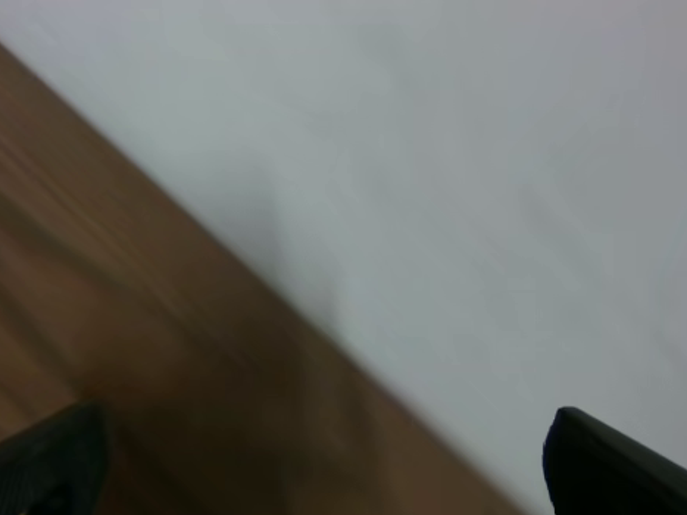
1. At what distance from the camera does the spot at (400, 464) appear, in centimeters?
The camera is 31.3 centimeters from the spot at (400, 464).
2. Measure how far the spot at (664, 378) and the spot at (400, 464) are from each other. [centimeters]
It comes to 17.1 centimeters.
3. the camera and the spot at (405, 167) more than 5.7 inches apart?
Yep.
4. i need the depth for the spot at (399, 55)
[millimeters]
Looks like 254 millimeters.
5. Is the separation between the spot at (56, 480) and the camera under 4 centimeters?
Nope.
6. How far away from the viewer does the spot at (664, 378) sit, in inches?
It's 11.7 inches away.
